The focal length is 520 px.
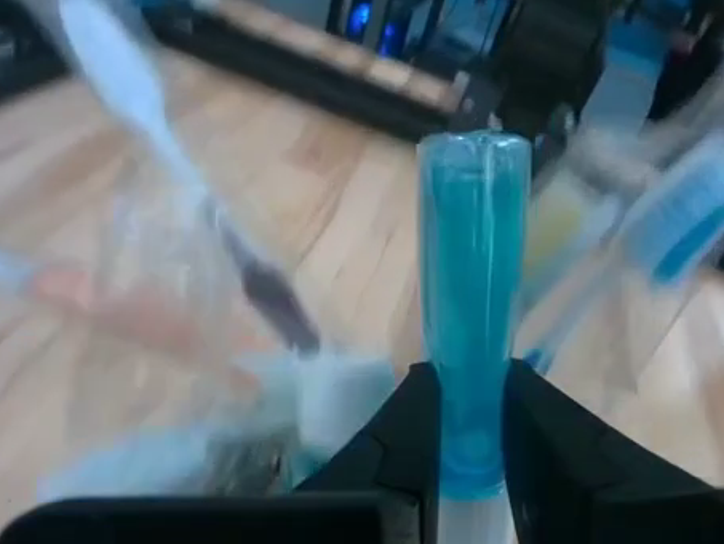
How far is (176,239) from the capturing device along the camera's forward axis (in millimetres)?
341

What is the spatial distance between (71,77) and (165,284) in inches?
9.59

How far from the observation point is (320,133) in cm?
47.9

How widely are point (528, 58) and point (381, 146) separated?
0.15 m

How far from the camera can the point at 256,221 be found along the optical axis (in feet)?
1.22

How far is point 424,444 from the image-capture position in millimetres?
67

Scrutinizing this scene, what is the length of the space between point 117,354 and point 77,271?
6.4cm

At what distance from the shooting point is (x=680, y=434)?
309 millimetres

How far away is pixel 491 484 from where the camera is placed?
0.304 feet

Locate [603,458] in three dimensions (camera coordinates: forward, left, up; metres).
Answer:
(0.061, -0.030, -0.023)

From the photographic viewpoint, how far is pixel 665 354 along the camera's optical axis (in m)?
0.36

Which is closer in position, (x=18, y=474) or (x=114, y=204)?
(x=18, y=474)

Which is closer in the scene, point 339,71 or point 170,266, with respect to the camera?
point 170,266

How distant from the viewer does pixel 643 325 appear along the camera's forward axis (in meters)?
0.38

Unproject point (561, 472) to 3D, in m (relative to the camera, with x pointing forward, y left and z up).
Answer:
(0.063, -0.025, -0.026)

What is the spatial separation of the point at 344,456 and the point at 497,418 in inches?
1.49

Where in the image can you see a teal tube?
(472,295)

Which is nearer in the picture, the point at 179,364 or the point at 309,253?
the point at 179,364
